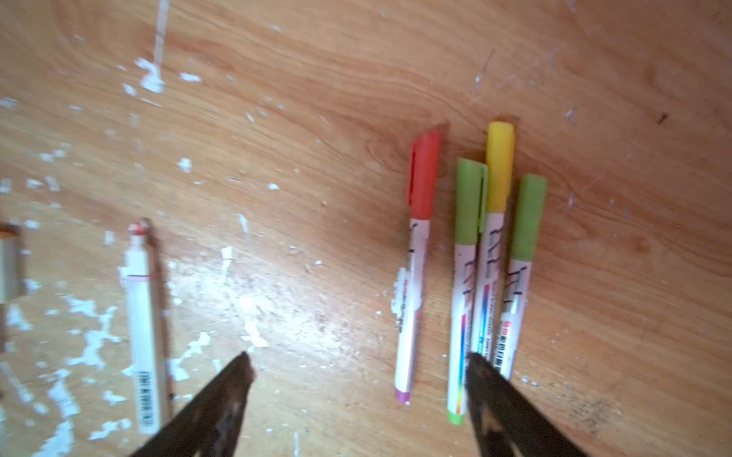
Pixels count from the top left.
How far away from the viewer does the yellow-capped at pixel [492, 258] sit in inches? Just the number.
5.2
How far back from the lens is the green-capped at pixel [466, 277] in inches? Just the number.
5.3
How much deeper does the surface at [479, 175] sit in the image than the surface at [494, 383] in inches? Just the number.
1.7
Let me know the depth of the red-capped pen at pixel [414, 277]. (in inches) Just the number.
5.4
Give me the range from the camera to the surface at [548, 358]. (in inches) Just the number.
5.9
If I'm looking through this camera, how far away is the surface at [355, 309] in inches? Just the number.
5.9
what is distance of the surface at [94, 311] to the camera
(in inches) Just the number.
6.2
